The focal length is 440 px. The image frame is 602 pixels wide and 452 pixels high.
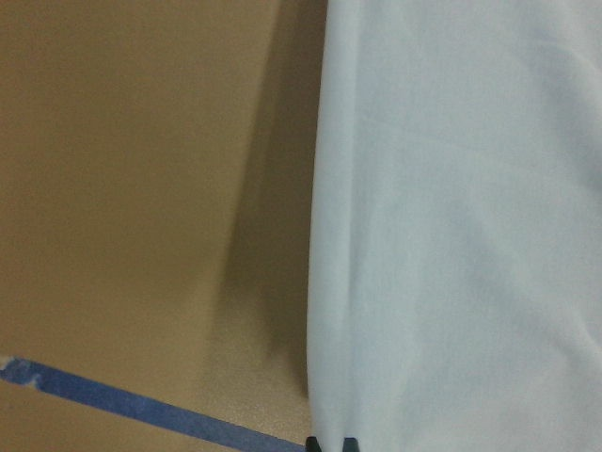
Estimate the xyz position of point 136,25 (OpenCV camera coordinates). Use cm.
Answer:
(-6.0, -7.3, 15.8)

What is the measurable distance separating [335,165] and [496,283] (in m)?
0.093

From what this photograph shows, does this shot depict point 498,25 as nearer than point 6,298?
No

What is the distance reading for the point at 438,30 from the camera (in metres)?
0.184

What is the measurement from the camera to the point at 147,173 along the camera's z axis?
0.164 m

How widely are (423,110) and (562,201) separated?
83 mm

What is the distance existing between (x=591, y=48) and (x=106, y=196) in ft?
0.730

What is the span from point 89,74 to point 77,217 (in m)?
0.052

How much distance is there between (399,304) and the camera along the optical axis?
0.613 feet

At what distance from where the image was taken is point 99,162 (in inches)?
6.30

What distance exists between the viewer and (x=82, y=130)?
15.8 cm

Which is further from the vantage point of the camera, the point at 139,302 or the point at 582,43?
the point at 582,43

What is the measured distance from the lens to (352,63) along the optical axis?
0.177 metres

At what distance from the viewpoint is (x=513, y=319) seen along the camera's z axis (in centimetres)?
20.2

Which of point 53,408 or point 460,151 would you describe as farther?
point 460,151

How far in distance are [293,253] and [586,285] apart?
14.7 cm

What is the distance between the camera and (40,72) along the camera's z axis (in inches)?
6.01

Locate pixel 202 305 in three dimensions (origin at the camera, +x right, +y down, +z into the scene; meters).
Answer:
(-0.039, 0.031, 0.174)

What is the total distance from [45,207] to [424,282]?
15.3cm

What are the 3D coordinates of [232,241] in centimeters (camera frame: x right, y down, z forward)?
(-2.7, 0.5, 17.4)

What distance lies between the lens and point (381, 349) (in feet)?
0.598
